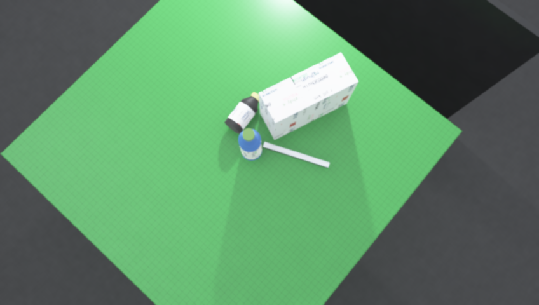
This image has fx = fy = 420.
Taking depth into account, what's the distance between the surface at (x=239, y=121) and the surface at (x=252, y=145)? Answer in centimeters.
13.3

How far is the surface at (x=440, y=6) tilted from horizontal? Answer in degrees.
90

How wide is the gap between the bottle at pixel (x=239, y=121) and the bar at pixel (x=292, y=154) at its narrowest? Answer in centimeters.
6.9

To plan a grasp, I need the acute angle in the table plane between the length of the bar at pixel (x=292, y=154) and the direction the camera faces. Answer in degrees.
72

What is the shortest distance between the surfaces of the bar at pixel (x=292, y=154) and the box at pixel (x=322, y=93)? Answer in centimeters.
1.8

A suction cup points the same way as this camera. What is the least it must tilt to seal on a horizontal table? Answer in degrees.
13

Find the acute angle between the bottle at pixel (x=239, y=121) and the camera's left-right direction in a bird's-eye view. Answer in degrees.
54

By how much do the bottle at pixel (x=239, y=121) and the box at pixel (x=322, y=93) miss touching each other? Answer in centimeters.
0.7

